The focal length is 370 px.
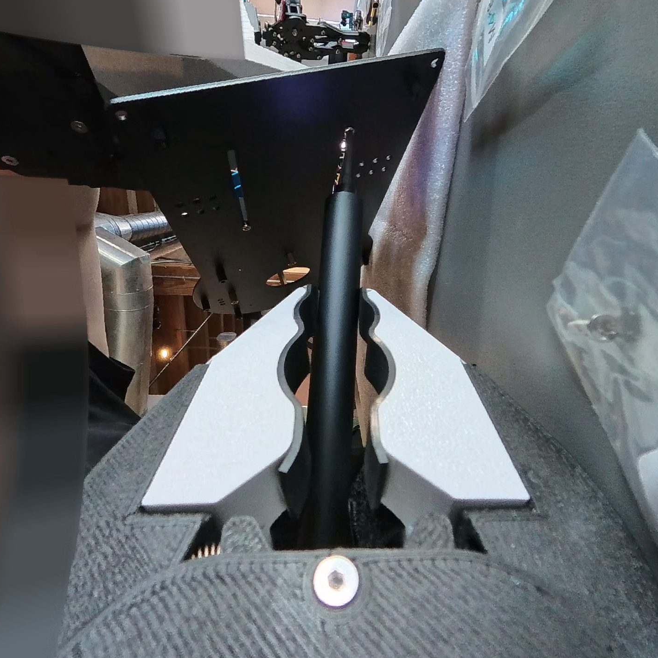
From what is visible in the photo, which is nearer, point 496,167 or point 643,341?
point 643,341

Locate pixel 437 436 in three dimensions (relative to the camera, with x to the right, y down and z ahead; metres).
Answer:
(0.022, 0.021, 0.075)

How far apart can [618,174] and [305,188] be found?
0.16m

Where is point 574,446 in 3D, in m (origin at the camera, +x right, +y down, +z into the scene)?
(0.049, 0.023, 0.074)

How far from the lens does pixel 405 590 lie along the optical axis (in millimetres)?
50

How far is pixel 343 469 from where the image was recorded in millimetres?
119

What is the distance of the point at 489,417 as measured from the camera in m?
0.08

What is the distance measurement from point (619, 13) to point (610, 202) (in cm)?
3.6

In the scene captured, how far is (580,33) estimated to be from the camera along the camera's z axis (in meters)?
0.07

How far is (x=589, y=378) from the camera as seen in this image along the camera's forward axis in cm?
6.9

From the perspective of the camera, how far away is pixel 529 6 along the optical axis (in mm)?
87

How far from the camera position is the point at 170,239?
494.3 cm

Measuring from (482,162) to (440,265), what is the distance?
47mm

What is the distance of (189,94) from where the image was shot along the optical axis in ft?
0.42

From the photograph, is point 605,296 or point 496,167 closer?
point 605,296

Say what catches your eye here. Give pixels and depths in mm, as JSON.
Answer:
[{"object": "black plate", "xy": [264, 146], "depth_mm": 162}, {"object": "foam sheet", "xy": [451, 76], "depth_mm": 137}, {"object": "screwdriver", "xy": [331, 358], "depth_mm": 130}]

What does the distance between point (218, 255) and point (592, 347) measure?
0.718 feet
